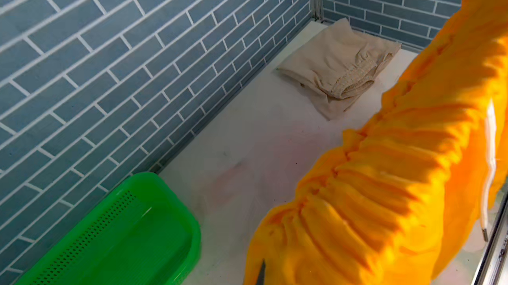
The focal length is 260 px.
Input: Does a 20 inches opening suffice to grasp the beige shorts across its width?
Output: yep
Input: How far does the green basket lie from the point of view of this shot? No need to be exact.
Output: Measured from the camera, the green basket is 25 inches away.
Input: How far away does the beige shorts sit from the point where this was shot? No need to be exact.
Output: The beige shorts lies at roughly 31 inches from the camera.
